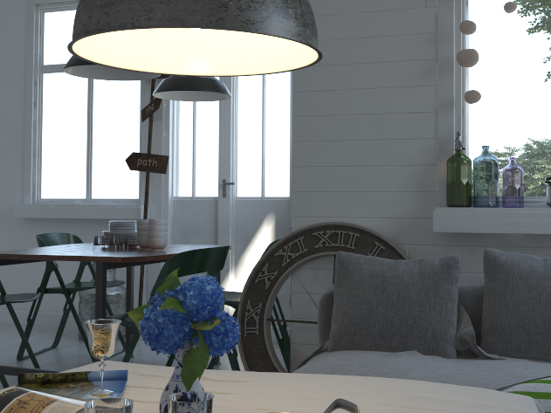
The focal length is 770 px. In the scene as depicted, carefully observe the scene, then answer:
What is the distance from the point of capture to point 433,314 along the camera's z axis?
3611 millimetres

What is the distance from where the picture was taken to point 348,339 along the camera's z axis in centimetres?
372

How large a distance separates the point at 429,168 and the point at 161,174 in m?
3.82

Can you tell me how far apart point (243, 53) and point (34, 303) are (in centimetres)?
458

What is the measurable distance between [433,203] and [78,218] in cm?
464

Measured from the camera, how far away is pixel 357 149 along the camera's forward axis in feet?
14.5

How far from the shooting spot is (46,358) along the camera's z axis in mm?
6309

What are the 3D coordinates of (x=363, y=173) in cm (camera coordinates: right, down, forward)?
(51, -19, 441)

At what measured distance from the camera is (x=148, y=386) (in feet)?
7.41

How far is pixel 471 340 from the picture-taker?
3.53 m

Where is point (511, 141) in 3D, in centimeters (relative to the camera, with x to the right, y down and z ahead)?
(129, -35, 418)

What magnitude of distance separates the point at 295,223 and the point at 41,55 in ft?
15.5

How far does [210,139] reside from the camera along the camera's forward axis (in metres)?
7.45

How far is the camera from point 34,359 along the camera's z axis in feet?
18.8

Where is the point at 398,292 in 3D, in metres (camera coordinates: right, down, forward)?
(0.59, 0.41, 3.70)

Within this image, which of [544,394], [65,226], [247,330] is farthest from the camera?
[65,226]

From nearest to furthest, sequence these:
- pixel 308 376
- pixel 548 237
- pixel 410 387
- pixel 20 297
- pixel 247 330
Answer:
pixel 410 387, pixel 308 376, pixel 548 237, pixel 247 330, pixel 20 297

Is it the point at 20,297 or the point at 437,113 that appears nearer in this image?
the point at 437,113

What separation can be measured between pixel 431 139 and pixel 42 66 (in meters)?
5.21

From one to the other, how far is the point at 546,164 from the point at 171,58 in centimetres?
264

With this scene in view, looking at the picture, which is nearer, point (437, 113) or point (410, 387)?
point (410, 387)

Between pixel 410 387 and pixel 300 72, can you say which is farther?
pixel 300 72

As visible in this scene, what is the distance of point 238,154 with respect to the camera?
734 cm
